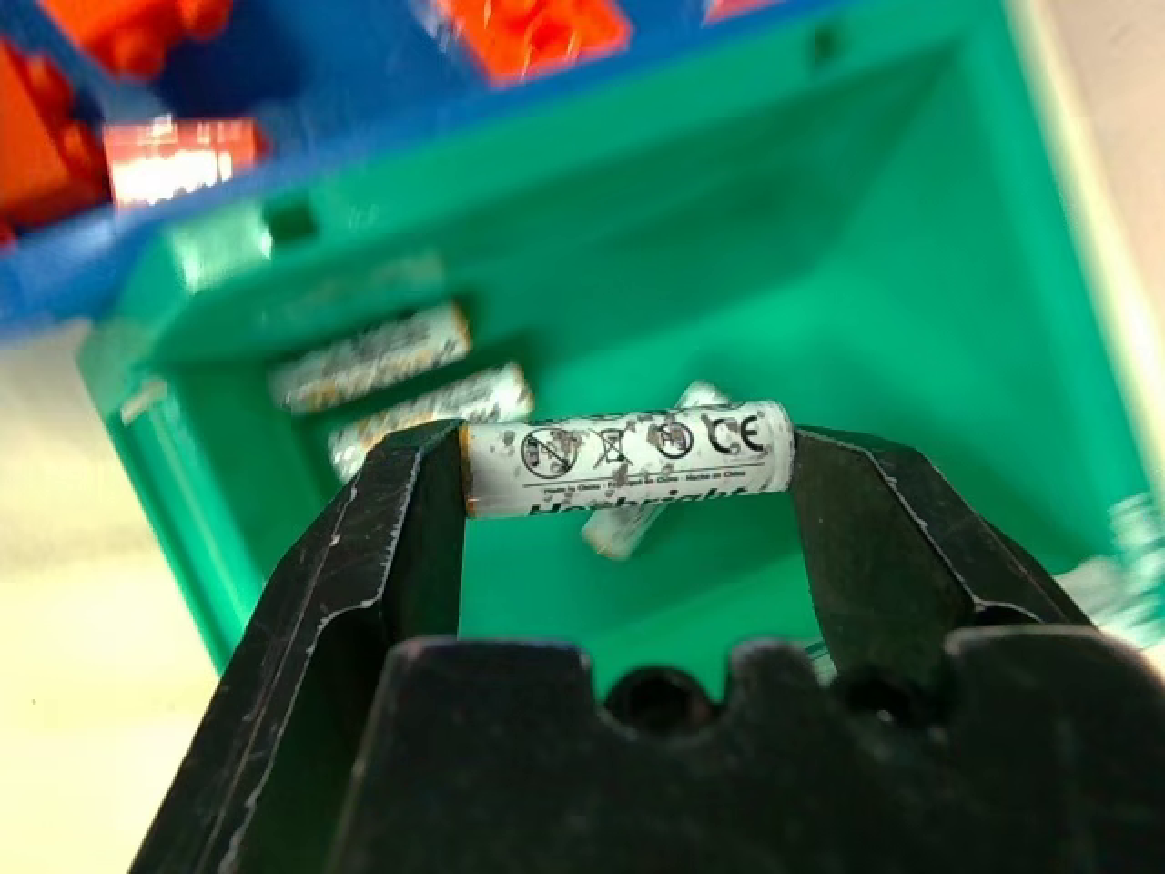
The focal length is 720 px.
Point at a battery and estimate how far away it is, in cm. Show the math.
Location: (630, 465)
Edges: (464, 473), (795, 447)
Size in pixels = √((795 - 464)² + (473 - 447)²) = 332 px
True size ≈ 5.0 cm
Distance from the camera = focal length × true size / size in pixels = 720 × 5.0 / 332 = 10.8 cm
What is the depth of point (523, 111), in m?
0.10
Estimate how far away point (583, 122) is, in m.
0.10
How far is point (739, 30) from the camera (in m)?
0.10
